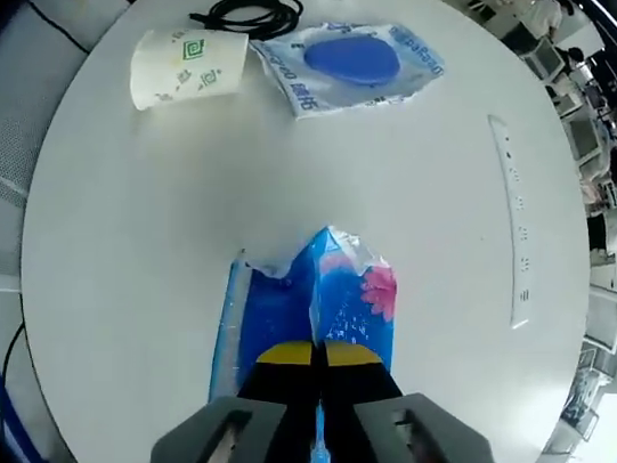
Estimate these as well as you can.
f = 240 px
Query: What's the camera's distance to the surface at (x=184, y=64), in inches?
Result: approximately 4.9 inches
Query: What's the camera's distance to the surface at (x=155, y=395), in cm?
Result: approximately 13.6 centimetres
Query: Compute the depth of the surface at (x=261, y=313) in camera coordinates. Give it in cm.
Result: approximately 13.5 centimetres
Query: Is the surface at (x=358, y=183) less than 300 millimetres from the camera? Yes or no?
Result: yes
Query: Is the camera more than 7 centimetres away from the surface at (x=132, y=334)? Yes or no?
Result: yes
